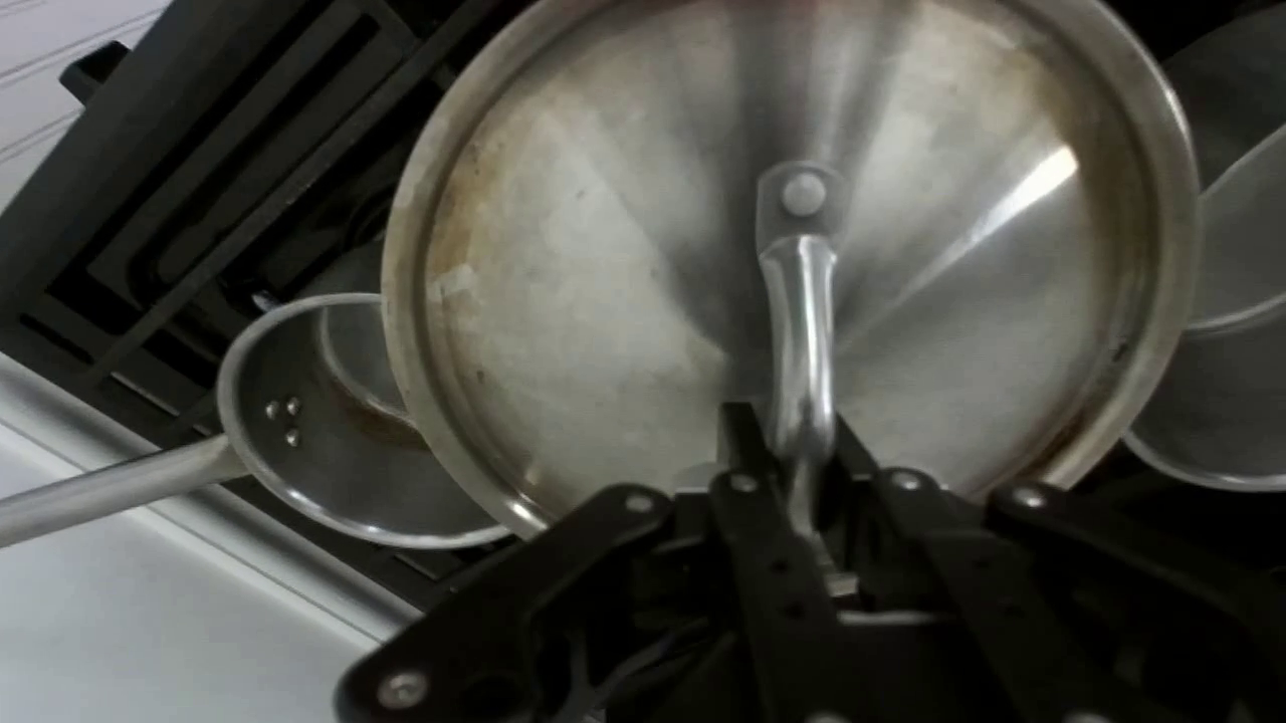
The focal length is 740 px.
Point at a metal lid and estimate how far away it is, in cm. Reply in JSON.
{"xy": [985, 108], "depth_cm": 15.3}
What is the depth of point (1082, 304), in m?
0.177
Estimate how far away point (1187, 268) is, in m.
0.167
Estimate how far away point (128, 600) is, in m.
0.500
